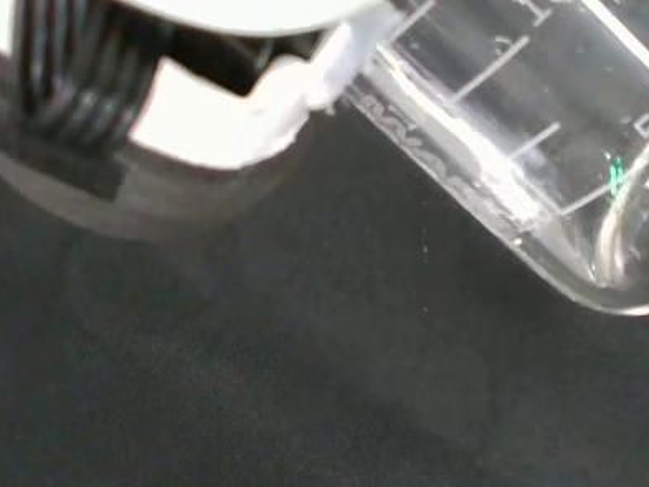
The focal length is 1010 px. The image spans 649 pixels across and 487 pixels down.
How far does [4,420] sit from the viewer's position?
22.9 centimetres

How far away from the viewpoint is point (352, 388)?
249mm

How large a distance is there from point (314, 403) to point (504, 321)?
0.185ft

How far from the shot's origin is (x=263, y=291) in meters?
0.251

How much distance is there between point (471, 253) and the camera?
26.7cm

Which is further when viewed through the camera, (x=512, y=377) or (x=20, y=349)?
(x=512, y=377)

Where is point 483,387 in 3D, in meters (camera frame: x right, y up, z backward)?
(0.041, -0.037, -0.258)

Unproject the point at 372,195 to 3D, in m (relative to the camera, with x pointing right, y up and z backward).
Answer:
(0.013, 0.013, -0.265)

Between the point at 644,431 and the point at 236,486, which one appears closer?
the point at 236,486

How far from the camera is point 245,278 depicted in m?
0.251

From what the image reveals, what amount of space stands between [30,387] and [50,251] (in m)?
0.032

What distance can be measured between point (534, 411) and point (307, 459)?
0.062m

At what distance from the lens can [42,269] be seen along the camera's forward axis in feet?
0.786

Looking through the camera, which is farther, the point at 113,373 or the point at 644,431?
the point at 644,431

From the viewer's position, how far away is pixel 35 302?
9.34 inches

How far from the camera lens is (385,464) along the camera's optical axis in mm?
246

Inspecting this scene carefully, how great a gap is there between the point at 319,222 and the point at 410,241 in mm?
25

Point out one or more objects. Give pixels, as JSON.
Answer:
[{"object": "handheld beaker", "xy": [638, 109]}]
